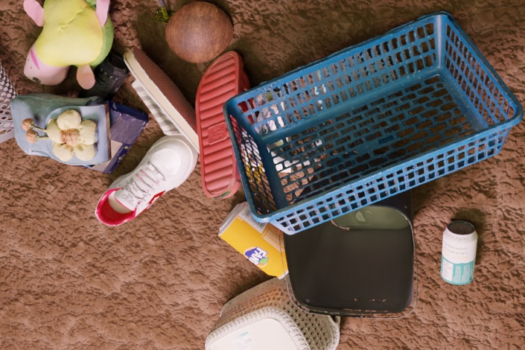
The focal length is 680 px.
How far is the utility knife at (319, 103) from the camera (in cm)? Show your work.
Opposite edges: (323, 73), (315, 144)
Real size across the view ≈ 11.7 cm
Size in the image = sqrt((323 - 315)^2 + (144 - 73)^2) = 71 px
Depth = focal length * real size / size in the image = 680 * 11.7 / 71 = 112.1 cm
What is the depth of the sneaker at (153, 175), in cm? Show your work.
Opposite edges: (102, 223), (188, 142)
Real size across the view ≈ 21.5 cm
Size in the image = sqrt((188 - 102)^2 + (223 - 142)^2) = 118 px
Depth = focal length * real size / size in the image = 680 * 21.5 / 118 = 123.9 cm
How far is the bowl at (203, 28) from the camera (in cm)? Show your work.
Opposite edges: (165, 32), (233, 32)
Real size across the view ≈ 10.9 cm
Size in the image = 233 - 165 = 68 px
Depth = focal length * real size / size in the image = 680 * 10.9 / 68 = 109.0 cm
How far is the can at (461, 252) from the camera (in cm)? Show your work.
Opposite edges: (461, 219), (455, 284)
Real size across the view ≈ 10.9 cm
Size in the image = sqrt((461 - 455)^2 + (284 - 219)^2) = 65 px
Depth = focal length * real size / size in the image = 680 * 10.9 / 65 = 114.0 cm
